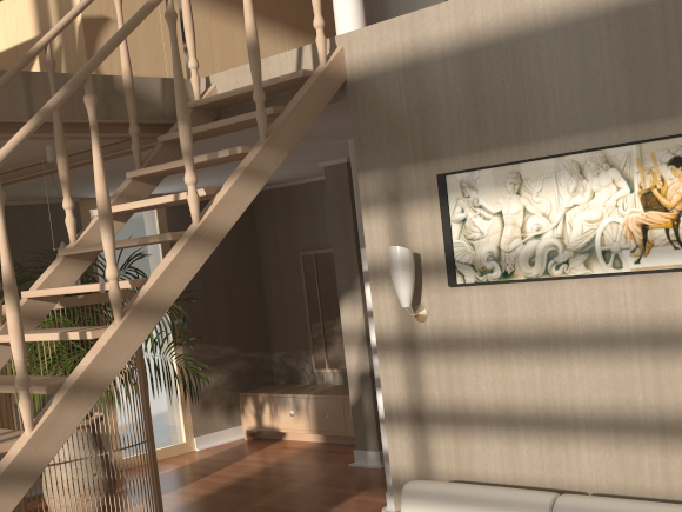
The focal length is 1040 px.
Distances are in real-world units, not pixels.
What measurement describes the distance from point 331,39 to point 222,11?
7.87 feet

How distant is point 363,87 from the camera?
480 cm

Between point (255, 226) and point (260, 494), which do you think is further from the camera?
point (255, 226)

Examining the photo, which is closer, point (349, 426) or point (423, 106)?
point (423, 106)

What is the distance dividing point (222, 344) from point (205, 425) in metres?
0.80

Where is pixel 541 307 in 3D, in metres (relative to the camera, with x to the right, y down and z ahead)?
(0.82, 0.21, 4.23)

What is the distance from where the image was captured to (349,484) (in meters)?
7.57

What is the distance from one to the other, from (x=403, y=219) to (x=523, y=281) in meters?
0.68

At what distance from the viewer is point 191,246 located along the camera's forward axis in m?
4.15

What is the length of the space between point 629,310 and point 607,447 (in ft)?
1.84

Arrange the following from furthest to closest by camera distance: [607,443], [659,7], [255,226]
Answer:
[255,226] > [607,443] > [659,7]

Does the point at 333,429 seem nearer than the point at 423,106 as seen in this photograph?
No

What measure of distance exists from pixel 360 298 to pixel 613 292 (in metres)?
4.15

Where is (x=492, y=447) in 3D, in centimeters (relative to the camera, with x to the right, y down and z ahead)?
(65, 83, 446)

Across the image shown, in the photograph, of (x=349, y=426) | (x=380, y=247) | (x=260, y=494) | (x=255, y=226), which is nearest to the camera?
(x=380, y=247)

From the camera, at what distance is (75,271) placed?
4.83 meters

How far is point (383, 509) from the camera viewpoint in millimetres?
6693

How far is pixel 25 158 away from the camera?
20.9ft

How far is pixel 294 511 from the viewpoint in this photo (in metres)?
6.95

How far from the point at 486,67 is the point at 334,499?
12.5 feet

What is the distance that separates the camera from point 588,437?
412cm

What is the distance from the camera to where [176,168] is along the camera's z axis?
4.87m

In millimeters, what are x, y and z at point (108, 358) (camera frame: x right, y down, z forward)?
(-857, 378, 3838)
